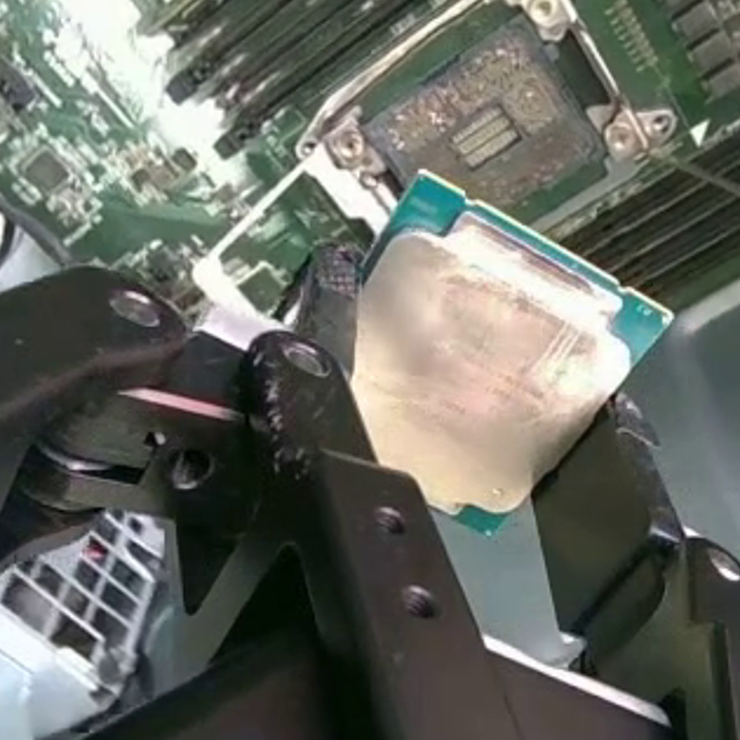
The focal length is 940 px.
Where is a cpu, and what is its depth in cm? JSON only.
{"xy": [492, 372], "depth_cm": 14.2}
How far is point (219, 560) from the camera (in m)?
0.11
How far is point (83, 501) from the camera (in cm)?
9.9
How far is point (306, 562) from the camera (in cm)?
8.4
